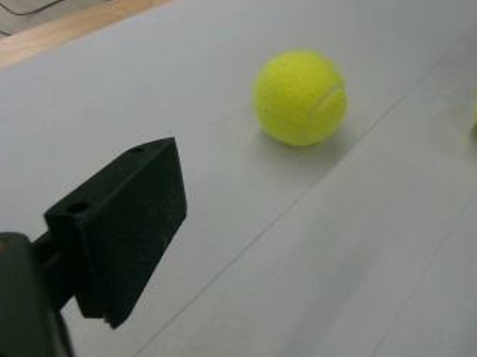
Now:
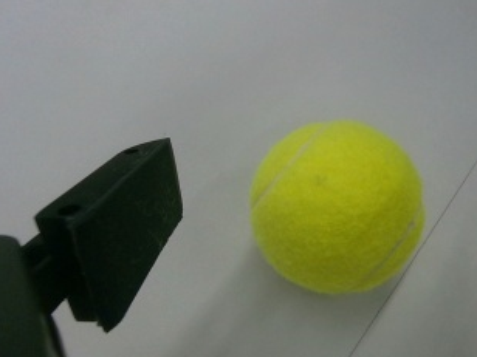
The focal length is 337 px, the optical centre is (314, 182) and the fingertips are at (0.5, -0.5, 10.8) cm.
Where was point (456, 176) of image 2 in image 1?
[384, 108]
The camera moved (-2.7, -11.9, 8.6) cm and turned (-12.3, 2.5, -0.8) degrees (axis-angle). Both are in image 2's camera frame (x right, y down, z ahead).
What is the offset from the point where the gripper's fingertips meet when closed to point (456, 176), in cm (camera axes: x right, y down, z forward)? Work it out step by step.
Same point in image 1: (384, 108)
Lens distortion: small
Corrected for the turn = (384, 108) rotated by (12.3, -2.5, 0.8) degrees = (375, 29)
Parallax in y = 29 − 176 = -147 px
Pixels from centre = 29 − 182 = -153 px
Depth = (focal length × move down − pixels from centre × move ahead) / parallax = (337 × (-11.9) − (-153) × 8.6) / (-147) = (-4010.3 − (-1315.8)) / (-147) = -2694.5 / (-147) = 18.3 cm
Right of the camera = (x − centre x) × depth / focal length = (456 − 314) × 18.3 / 337 = 7.7 cm
Down from the camera = (y − centre y) × depth / focal length = (176 − 182) × 18.3 / 337 = -0.3 cm
From the fingertips = (right, down, depth) − fingertips = (7.7, -0.3, 18.3) − (0.5, -0.5, 10.8) = (7.2, 0.2, 7.5) cm
If I closed now, would that point be between the fingertips? no
